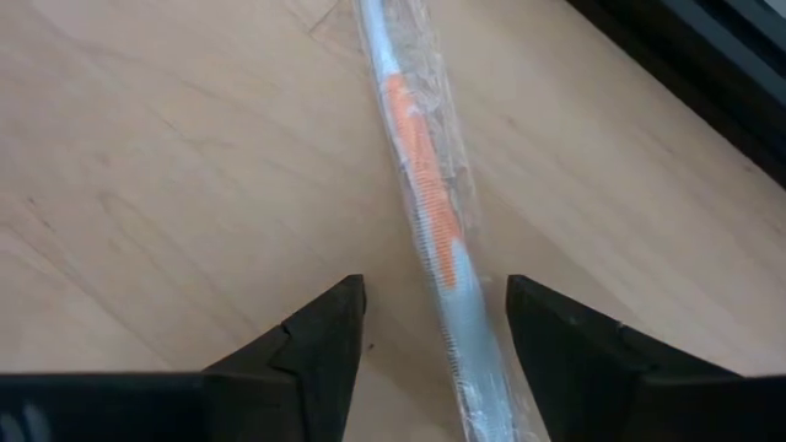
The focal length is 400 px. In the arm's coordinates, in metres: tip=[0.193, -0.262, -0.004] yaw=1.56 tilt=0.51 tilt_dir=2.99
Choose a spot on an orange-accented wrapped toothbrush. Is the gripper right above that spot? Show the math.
Orange-accented wrapped toothbrush: at (419, 195)
Spot straight below the gripper: (433, 289)
Offset right in the image: about -0.004 m
Offset up in the image: about 0.026 m
Image right, in the arm's axes = (cos(yaw), sin(yaw)) = (cos(1.56), sin(1.56)) = (0.011, 1.000)
Image up, in the arm's axes = (-sin(yaw), cos(yaw)) = (-1.000, 0.011)
Move = offset right * image right + offset up * image up = -0.004 * (0.011, 1.000) + 0.026 * (-1.000, 0.011) = (-0.026, -0.004) m
Goal = tip + move = (0.193, -0.262) + (-0.026, -0.004) = (0.167, -0.266) m
Length of the move = sqrt((-0.026)^2 + (-0.004)^2) = 0.026 m
Lined up (within 0.02 m)? 0.026 >= 0.02, so no
